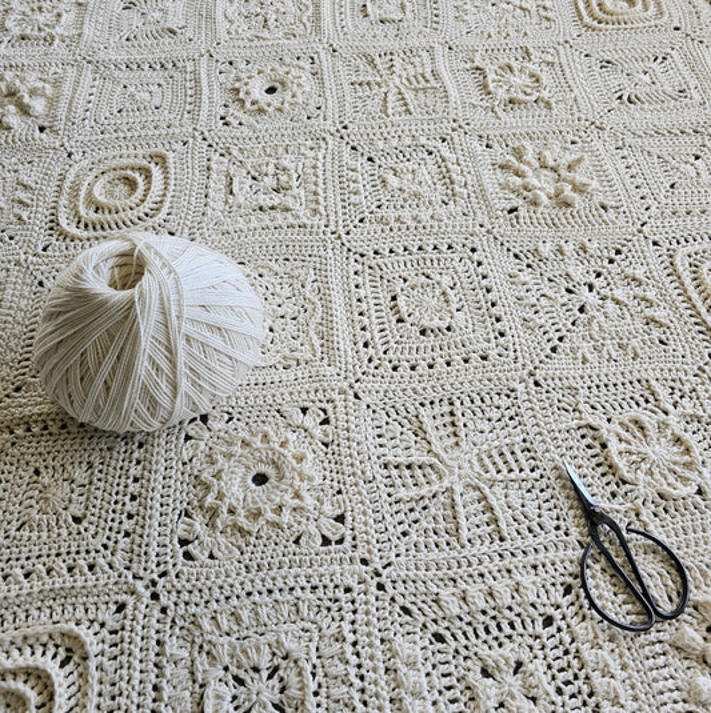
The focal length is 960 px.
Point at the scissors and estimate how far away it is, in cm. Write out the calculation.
Position in the image: (631, 585)
Opposite edges: (563, 459), (662, 619)
Apparent size = √((662 − 563)² + (619 − 459)²) = 188 px
True size ≈ 9.7 cm
Distance = focal length × true size ÷ apparent size = 960 × 9.7 ÷ 188 = 49.5 cm
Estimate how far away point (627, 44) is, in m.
0.691
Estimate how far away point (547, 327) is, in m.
0.567
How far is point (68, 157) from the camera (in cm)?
64.3
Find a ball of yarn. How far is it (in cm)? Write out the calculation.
Position in the image: (147, 333)
Opposite edges: (38, 365), (259, 301)
Apparent size = √((259 − 38)² + (365 − 301)²) = 230 px
True size ≈ 11.9 cm
Distance = focal length × true size ÷ apparent size = 960 × 11.9 ÷ 230 = 49.7 cm
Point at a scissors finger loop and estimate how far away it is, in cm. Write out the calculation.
Position in the image: (678, 571)
Opposite edges: (652, 535), (678, 615)
Apparent size = √((678 − 652)² + (615 − 535)²) = 84 px
True size ≈ 4.2 cm
Distance = focal length × true size ÷ apparent size = 960 × 4.2 ÷ 84 = 48.0 cm
